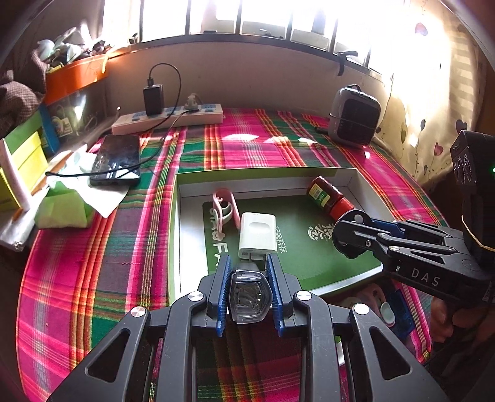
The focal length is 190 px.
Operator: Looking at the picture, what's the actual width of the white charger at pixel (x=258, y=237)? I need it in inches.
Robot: Something like 1.2 in.
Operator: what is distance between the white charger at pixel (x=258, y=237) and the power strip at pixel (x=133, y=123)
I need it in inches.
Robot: I'd say 14.3 in.
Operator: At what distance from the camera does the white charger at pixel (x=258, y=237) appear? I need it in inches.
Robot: Looks like 6.4 in.
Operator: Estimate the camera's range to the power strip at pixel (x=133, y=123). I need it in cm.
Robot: Estimated at 32.1 cm.
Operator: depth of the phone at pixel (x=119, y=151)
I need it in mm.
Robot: Roughly 248 mm.
